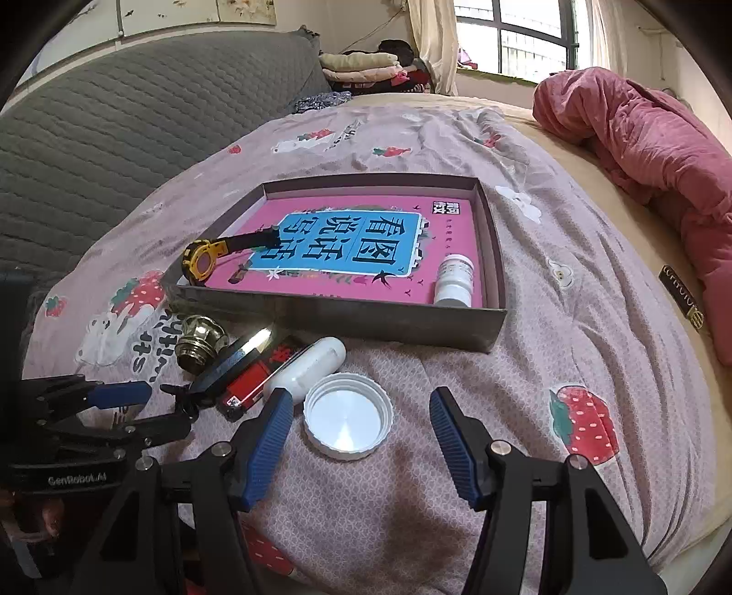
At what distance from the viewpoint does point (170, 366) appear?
20.0 centimetres

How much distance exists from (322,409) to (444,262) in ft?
0.422

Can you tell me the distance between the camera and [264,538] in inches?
4.77

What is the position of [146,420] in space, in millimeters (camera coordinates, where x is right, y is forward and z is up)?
(-129, 122, -60)

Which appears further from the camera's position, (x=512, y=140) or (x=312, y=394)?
(x=512, y=140)

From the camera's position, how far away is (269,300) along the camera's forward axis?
0.621 feet

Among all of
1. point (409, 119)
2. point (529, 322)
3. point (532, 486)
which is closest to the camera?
point (532, 486)

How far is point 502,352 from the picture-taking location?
6.68 inches

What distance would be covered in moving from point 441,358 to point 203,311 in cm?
20.7

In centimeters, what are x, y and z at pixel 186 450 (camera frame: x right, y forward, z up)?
(-12.5, 15.4, -9.2)

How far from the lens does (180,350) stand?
18.0cm

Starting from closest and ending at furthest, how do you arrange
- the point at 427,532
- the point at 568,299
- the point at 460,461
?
the point at 460,461, the point at 427,532, the point at 568,299

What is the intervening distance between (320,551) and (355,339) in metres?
0.143

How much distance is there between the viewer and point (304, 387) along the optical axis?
155mm

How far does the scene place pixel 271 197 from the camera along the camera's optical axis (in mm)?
372

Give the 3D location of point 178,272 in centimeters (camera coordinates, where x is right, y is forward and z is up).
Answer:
(-19.6, 24.8, 5.0)

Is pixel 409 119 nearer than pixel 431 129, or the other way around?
pixel 431 129

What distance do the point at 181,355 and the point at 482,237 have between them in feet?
0.905

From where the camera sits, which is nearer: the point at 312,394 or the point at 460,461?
the point at 460,461

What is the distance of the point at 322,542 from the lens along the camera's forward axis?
117 millimetres

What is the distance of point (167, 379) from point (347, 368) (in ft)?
0.512

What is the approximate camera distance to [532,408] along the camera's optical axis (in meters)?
0.133

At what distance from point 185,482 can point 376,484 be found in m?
0.100
